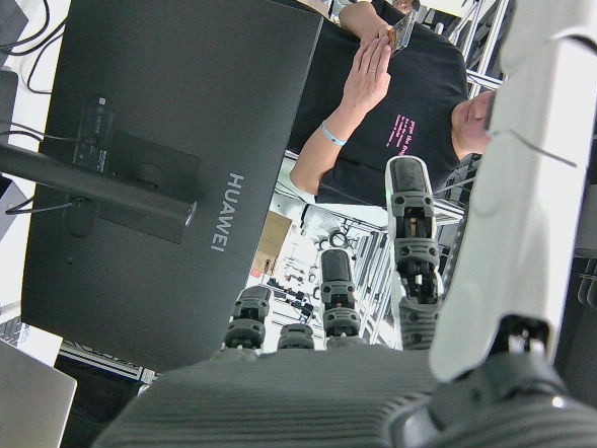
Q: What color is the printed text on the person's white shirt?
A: Pink, but the shirt is black.
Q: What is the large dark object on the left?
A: The back of a monitor
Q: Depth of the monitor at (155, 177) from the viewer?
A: Depth: 61.8 centimeters.
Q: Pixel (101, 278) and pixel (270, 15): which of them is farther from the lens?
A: I think pixel (101, 278).
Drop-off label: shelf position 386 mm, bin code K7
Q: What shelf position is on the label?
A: 386 mm
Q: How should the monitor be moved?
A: Hold it by its stand or frame, avoid pressing on the screen, and keep the cables free.
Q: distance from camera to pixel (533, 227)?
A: 7.2 centimeters.
